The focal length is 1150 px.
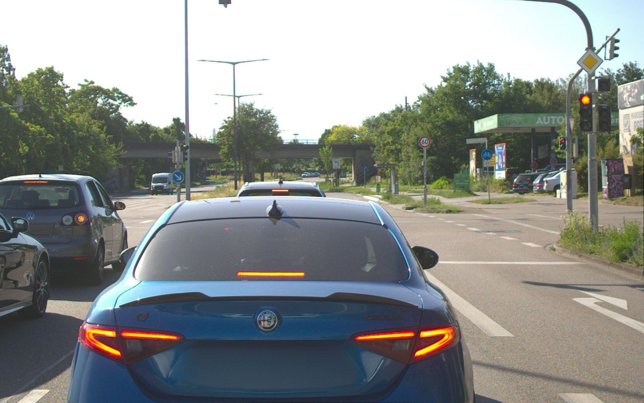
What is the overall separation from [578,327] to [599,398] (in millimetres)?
4086

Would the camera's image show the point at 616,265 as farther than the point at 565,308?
Yes

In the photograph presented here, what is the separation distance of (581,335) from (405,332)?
7.26m

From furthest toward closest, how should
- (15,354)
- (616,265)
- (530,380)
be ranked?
(616,265)
(15,354)
(530,380)

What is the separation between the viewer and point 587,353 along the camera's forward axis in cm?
1028

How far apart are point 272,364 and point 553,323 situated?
846cm

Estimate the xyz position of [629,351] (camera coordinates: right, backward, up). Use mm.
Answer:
(2869, -10651, -1415)

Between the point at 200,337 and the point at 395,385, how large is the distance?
2.64ft

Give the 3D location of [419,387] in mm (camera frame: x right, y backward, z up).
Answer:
(399, -4620, -759)

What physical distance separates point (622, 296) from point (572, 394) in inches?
299

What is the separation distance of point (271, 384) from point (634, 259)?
1605 cm

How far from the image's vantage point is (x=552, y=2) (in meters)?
24.6

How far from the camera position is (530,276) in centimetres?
1860

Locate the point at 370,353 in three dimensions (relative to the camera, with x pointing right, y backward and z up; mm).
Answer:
(202, -4602, -621)

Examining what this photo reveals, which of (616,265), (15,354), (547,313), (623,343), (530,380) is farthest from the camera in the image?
(616,265)

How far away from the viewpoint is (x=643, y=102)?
67239mm

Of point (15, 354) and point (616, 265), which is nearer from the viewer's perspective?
point (15, 354)

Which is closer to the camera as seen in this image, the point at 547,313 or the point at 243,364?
the point at 243,364

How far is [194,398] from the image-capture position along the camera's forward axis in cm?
458

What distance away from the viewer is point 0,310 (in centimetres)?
1206

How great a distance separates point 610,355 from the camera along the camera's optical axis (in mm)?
10262

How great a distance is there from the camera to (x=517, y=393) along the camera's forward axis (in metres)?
8.36

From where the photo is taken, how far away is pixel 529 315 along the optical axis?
13207 millimetres
